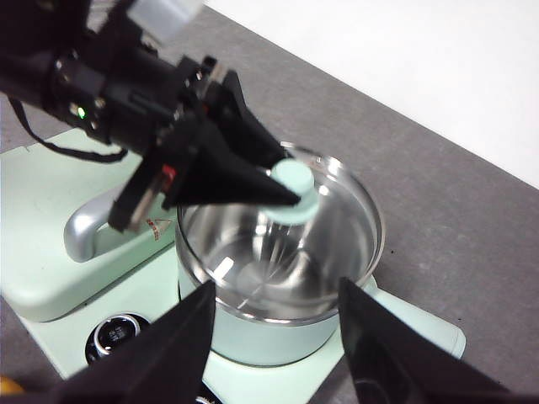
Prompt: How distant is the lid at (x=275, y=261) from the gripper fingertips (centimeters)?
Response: 23.4

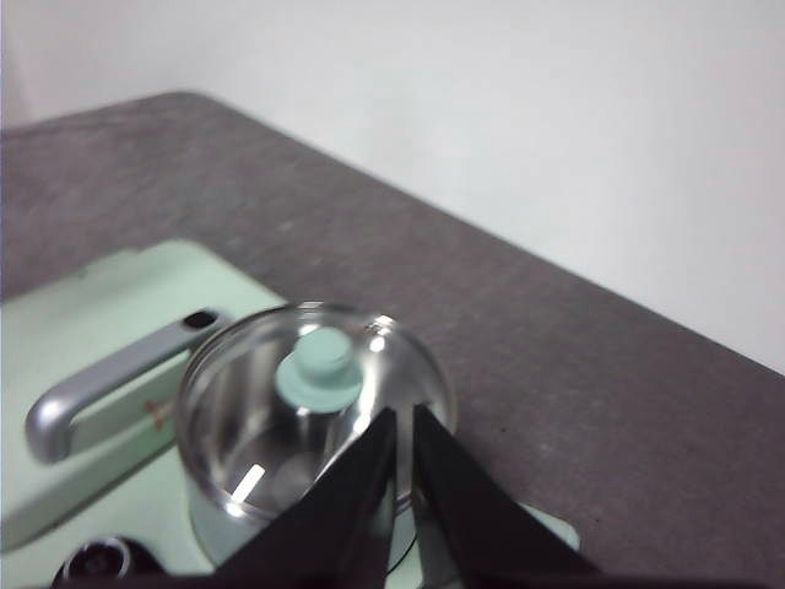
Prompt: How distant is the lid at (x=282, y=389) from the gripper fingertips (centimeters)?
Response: 19.5

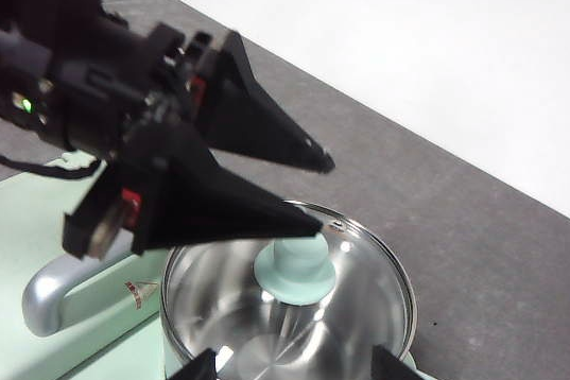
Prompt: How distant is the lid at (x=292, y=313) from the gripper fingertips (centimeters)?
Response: 22.8

